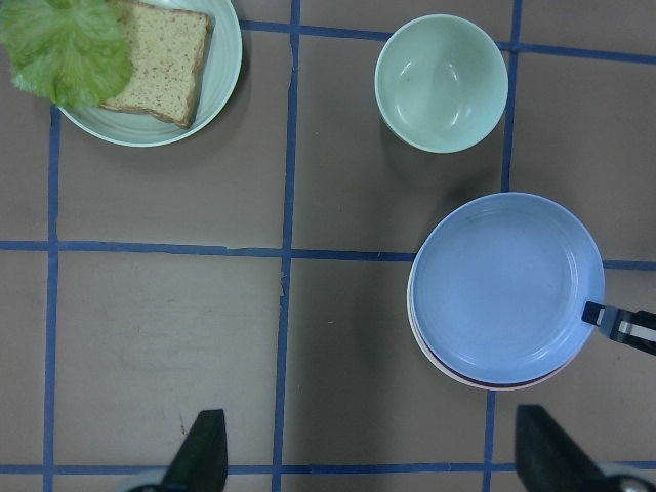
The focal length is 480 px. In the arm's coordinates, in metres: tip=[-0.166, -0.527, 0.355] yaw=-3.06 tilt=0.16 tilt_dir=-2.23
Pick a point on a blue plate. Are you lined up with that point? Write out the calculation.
Blue plate: at (506, 272)
Where the gripper would land: (310, 301)
Gap right in the image ≈ 0.221 m
Gap up in the image ≈ 0.026 m
Image right, in the arm's axes = (cos(yaw), sin(yaw)) = (cos(-3.06), sin(-3.06)) = (-0.997, -0.082)
Image up, in the arm's axes = (-sin(yaw), cos(yaw)) = (0.082, -0.997)
Move = gap right · image right + gap up · image up = 0.221 · (-0.997, -0.082) + 0.026 · (0.082, -0.997) = (-0.218, -0.044) m
Goal = tip + move = (-0.166, -0.527) + (-0.218, -0.044) = (-0.384, -0.571) m
Distance to move = √((-0.218)² + (-0.044)²) = 0.222 m
Lined up (within 0.02 m)? 0.222 ≥ 0.02, so no
